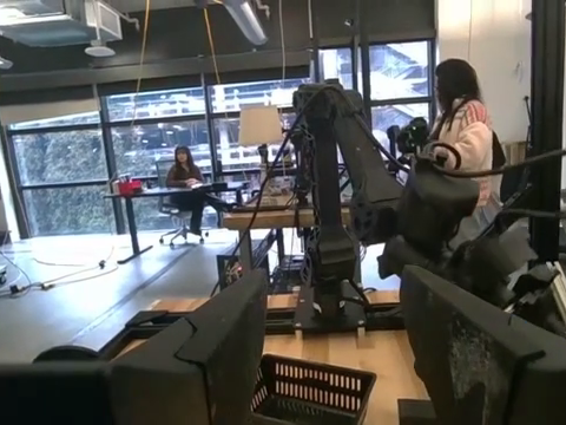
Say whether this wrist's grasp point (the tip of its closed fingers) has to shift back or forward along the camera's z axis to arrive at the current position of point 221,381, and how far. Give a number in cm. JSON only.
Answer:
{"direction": "back", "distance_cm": 4.5}

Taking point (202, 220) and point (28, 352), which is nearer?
point (28, 352)

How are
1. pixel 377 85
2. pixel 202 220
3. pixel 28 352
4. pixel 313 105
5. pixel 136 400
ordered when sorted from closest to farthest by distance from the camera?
pixel 136 400 → pixel 313 105 → pixel 28 352 → pixel 377 85 → pixel 202 220

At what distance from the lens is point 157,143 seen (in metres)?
4.562

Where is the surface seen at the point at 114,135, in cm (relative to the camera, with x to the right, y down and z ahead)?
(-198.5, -91.5, 463.0)

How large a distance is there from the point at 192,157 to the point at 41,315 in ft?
7.194

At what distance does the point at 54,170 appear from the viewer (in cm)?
482.5

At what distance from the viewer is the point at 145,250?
4802 mm

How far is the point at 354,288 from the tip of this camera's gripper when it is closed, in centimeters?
57.8

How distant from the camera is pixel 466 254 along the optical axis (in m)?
0.352

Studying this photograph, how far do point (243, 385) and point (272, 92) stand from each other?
14.275ft

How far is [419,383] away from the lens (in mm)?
498

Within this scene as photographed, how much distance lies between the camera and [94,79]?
14.895 feet

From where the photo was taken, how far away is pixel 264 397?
19.64 inches

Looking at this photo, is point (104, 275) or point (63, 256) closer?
point (104, 275)

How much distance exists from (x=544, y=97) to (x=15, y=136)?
5.677 meters

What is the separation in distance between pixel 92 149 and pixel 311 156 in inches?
187.03

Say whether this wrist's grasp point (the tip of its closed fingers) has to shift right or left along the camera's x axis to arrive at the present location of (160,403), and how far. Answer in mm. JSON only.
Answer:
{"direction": "left", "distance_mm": 30}

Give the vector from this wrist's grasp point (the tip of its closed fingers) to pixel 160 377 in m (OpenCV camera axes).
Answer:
(-0.030, -0.001, -0.065)

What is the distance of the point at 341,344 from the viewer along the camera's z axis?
2.038 feet

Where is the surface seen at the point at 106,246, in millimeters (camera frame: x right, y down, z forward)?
(-2200, 422, 4883)

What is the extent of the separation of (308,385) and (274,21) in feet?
13.934

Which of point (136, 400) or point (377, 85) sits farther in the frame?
point (377, 85)

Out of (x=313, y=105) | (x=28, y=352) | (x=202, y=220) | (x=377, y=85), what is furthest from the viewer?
(x=202, y=220)

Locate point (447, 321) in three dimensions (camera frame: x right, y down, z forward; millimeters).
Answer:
(34, 23, 77)

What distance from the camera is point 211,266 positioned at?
4.029m

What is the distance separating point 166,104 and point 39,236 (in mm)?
2440
